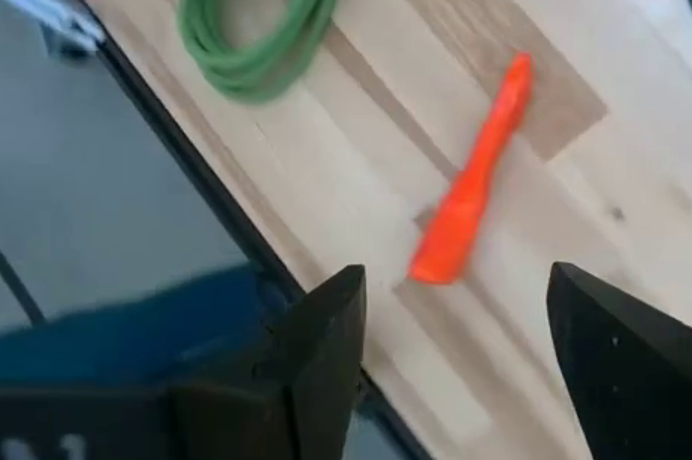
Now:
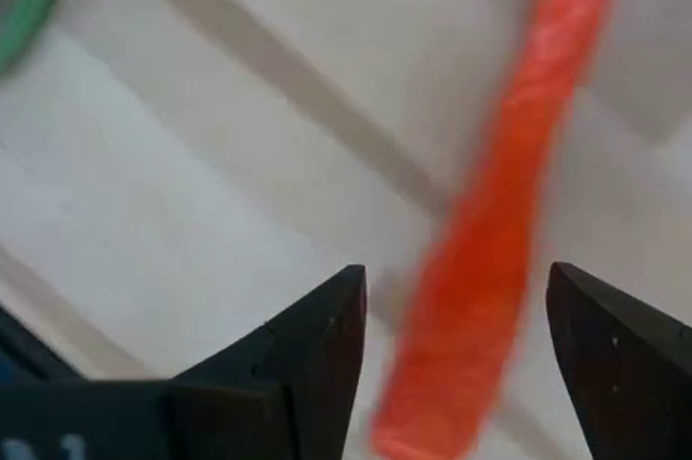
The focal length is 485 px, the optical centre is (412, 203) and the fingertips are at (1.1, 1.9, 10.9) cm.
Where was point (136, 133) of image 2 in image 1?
[325, 131]
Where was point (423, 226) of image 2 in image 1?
[443, 184]
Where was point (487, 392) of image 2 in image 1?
[464, 257]
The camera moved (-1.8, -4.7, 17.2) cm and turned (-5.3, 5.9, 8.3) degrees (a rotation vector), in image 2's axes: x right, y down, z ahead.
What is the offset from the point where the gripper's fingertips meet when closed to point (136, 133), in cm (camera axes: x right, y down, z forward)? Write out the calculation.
Same point in image 1: (325, 131)
Lens distortion: small
With the camera's turn undone = (325, 131) rotated by (5.3, -5.9, -8.3) degrees = (257, 100)
Parallax in x = 257 − 136 = 121 px
Pixels from centre = 257 − 412 = -155 px
Depth = (focal length × move right − pixels from centre × move ahead) ÷ parallax = (485 × (-1.8) − (-155) × 17.2) ÷ 121 = (-873 − (-2666)) ÷ 121 = 1793 ÷ 121 = 14.8 cm
Right of the camera = (x − centre x) × depth ÷ focal length = (136 − 412) × 14.8 ÷ 485 = -8.4 cm
Down from the camera = (y − centre y) × depth ÷ focal length = (133 − 203) × 14.8 ÷ 485 = -2.1 cm
From the fingertips = (right, down, depth) − fingertips = (-8.4, -2.1, 14.8) − (1.1, 1.9, 10.9) = (-9.5, -4.0, 3.9) cm
Would closing now pinch that exact spot? no
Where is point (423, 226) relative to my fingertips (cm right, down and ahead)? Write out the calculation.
Same point in image 1: (443, 184)
Lens distortion: small
With the camera's turn undone = (443, 184) rotated by (5.3, -5.9, -8.3) degrees = (387, 138)
Parallax in y = 138 − 226 = -88 px
Pixels from centre = 138 − 203 = -65 px
Depth = (focal length × move down − pixels from centre × move ahead) ÷ parallax = (485 × (-4.7) − (-65) × 17.2) ÷ (-88) = (-2279.5 − (-1118)) ÷ (-88) = -1161.5 ÷ (-88) = 13.2 cm
Right of the camera = (x − centre x) × depth ÷ focal length = (423 − 412) × 13.2 ÷ 485 = 0.3 cm
Down from the camera = (y − centre y) × depth ÷ focal length = (226 − 203) × 13.2 ÷ 485 = 0.6 cm
From the fingertips = (right, down, depth) − fingertips = (0.3, 0.6, 13.2) − (1.1, 1.9, 10.9) = (-0.8, -1.3, 2.3) cm
Would closing now pinch that exact spot? no
